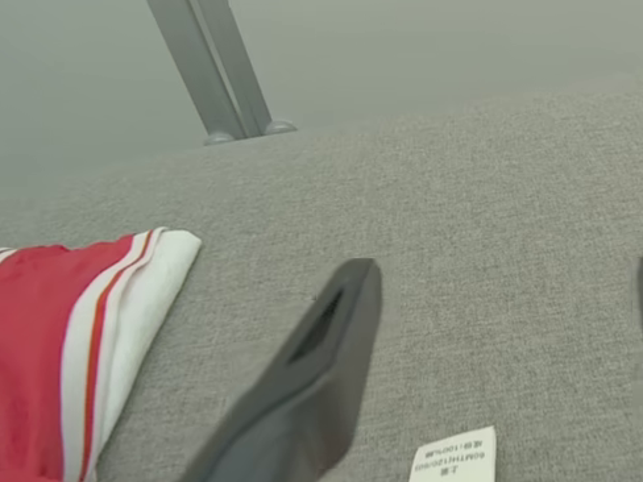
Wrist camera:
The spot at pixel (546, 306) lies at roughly 0.236 meters from the camera.
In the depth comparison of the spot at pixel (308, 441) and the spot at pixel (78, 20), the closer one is the spot at pixel (308, 441).
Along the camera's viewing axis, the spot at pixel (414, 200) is 0.320 meters out.
